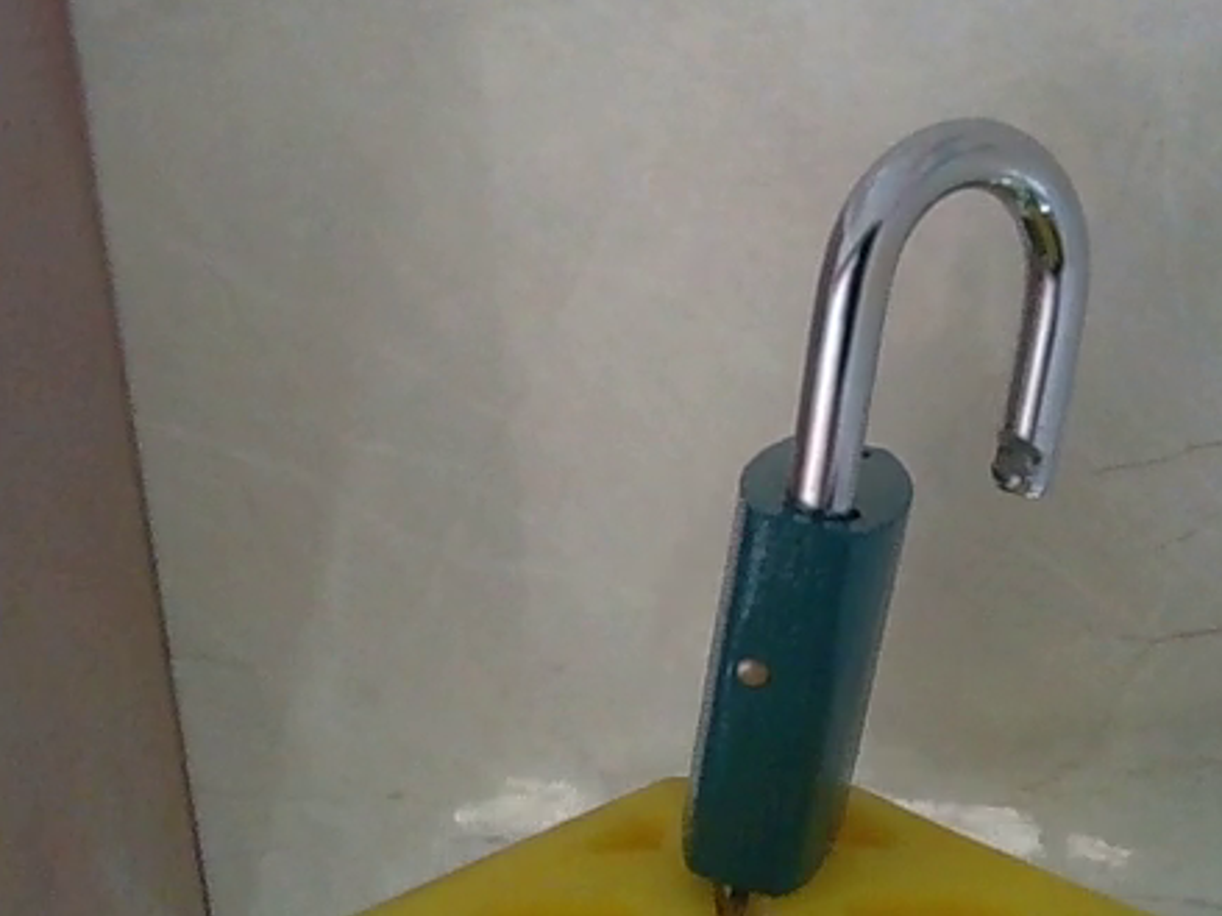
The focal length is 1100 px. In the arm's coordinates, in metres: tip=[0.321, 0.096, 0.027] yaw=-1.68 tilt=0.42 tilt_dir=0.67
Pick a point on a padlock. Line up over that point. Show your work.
Padlock: pixel (794, 672)
Spot straight below the gripper: (795, 742)
Gap right in the image ≈ 0.010 m
Gap up in the image ≈ 0.024 m
Image right, in the arm's axes = (cos(yaw), sin(yaw)) = (cos(-1.68), sin(-1.68)) = (-0.109, -0.994)
Image up, in the arm's axes = (-sin(yaw), cos(yaw)) = (0.994, -0.109)
Move = gap right × image right + gap up × image up = 0.010 × (-0.109, -0.994) + 0.024 × (0.994, -0.109) = (0.023, -0.013) m
Target = tip + move = (0.321, 0.096) + (0.023, -0.013) = (0.344, 0.083) m
Length of the move = √(0.023² + (-0.013)²) = 0.026 m
Lined up before moving (within 0.02 m)? 0.026 ≥ 0.02, so no
